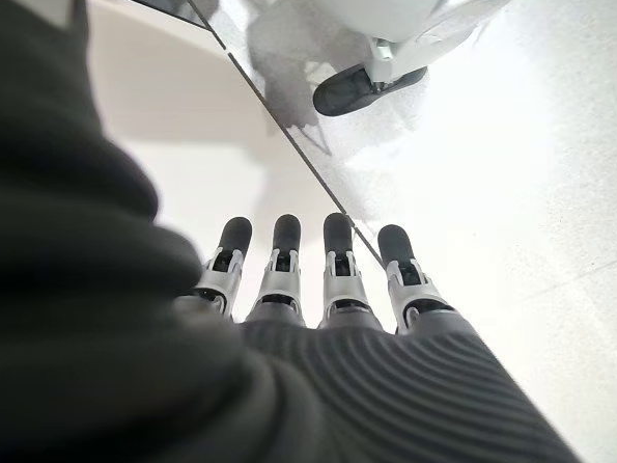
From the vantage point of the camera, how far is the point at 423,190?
0.571m

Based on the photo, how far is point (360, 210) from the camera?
1.970ft

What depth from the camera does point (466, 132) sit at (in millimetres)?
527

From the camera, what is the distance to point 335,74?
1.679 feet

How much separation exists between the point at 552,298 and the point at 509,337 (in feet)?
0.347

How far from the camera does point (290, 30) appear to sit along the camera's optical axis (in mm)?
497

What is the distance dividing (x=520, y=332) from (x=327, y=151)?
503mm

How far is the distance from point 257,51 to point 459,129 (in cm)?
35.9

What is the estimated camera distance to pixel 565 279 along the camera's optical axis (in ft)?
1.866

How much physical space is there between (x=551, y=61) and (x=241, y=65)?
18.67 inches

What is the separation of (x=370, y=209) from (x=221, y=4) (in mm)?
431

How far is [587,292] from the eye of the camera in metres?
0.567

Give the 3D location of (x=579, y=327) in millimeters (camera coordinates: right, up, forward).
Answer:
(488, -174, 586)

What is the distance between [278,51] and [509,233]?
50.4cm

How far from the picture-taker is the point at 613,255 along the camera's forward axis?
54.0 cm

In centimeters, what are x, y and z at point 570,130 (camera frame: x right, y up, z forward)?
(39.9, 15.4, 49.6)

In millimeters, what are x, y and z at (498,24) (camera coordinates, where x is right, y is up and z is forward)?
(277, 303, 470)

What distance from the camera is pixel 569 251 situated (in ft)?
1.817
